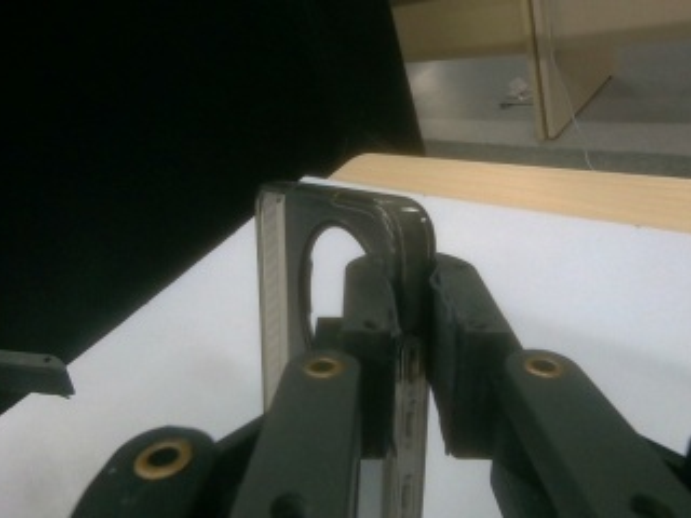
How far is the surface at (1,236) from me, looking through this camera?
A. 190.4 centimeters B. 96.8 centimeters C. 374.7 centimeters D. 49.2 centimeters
B. 96.8 centimeters
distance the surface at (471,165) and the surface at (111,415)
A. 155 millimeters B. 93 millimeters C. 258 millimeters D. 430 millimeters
D. 430 millimeters
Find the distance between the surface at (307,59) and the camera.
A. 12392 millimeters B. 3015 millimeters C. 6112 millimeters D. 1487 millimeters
D. 1487 millimeters
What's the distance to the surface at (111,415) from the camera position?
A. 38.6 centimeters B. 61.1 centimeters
A. 38.6 centimeters
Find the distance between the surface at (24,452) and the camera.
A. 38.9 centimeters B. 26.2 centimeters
A. 38.9 centimeters
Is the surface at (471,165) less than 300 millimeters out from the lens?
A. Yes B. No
B. No
